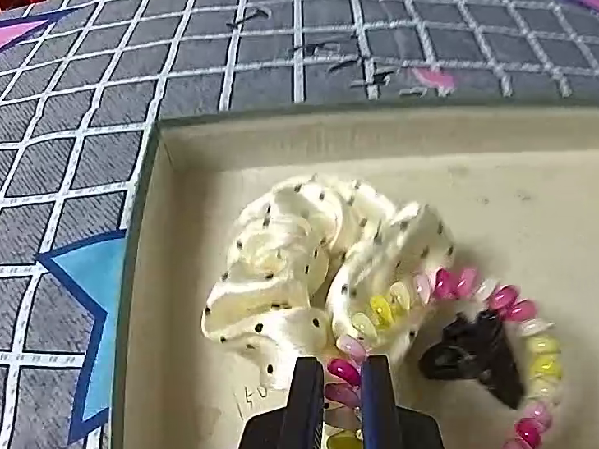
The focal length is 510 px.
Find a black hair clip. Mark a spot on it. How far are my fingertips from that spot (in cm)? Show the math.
Where the fingertips would meet: at (342, 374), depth ≈ 13.1 cm
Black hair clip: at (472, 349), depth ≈ 15.8 cm
Forward = object depth − fingertip depth = 15.8 − 13.1 = 2.7 cm
Right of the fingertips ≈ 4.2 cm
Down from the fingertips ≈ 0.0 cm
Straight-line distance = √(forward² + right² + down²) = √(2.7² + 4.2² + 0.0²) = 5.0 cm
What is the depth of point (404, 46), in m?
0.293
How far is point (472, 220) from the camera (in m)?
0.210
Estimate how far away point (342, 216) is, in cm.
16.5
